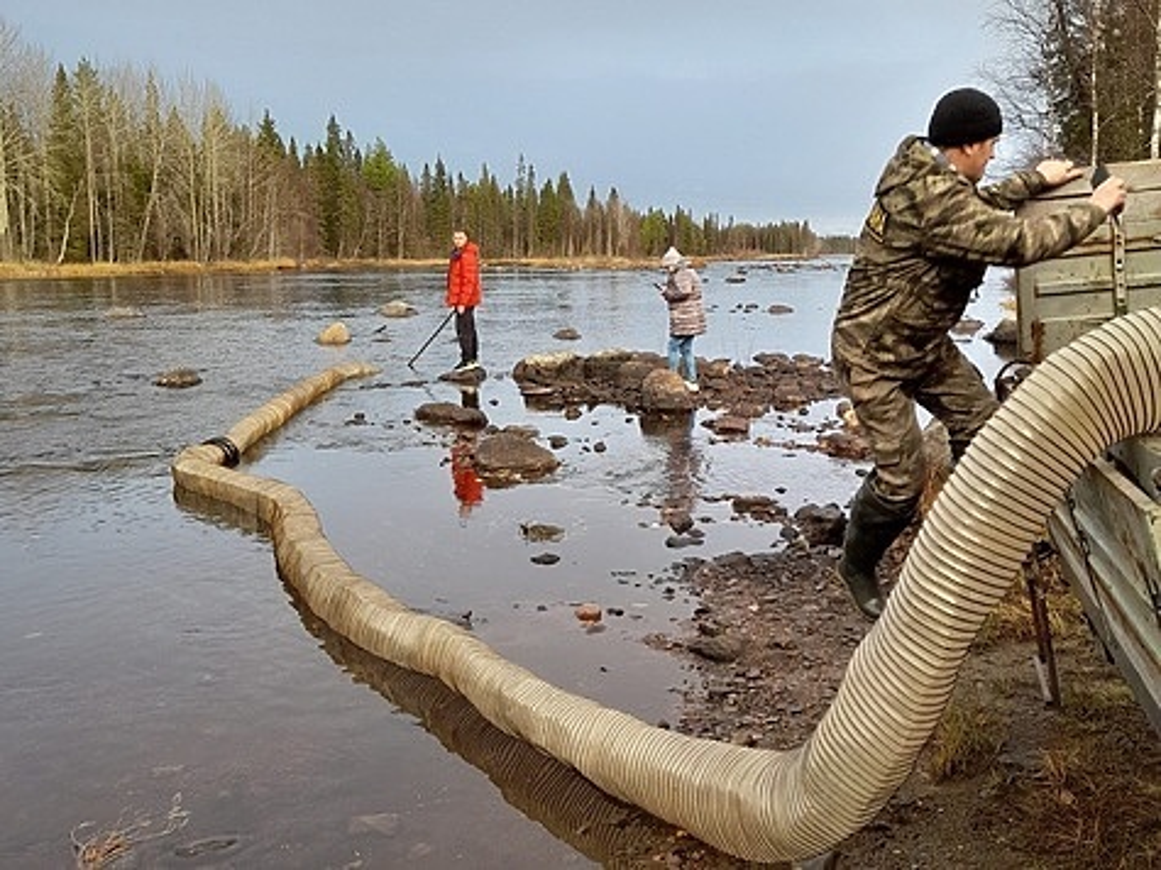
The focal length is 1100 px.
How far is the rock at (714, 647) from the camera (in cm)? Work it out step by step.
Edges: (687, 649), (742, 649)
Real size: about 31.8 cm
Size in pixels = 742 - 687 = 55 px
Depth = focal length * real size / size in pixels = 1100 * 31.8 / 55 = 636.0 cm
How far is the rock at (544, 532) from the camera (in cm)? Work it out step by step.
Edges: (520, 531), (564, 533)
Real size: about 36.5 cm
Size in pixels = sqrt((564 - 520)^2 + (533 - 531)^2) = 44 px
Depth = focal length * real size / size in pixels = 1100 * 36.5 / 44 = 912.5 cm
